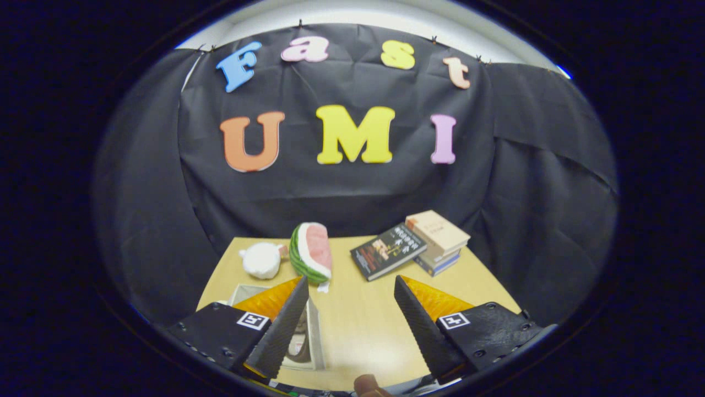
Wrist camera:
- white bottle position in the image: Not in view.
- watermelon-slice plush visible: Yes.
- pixel of the wooden table: x=358, y=325
- the dark book at x=388, y=251 range from camera: 62.6 centimeters.
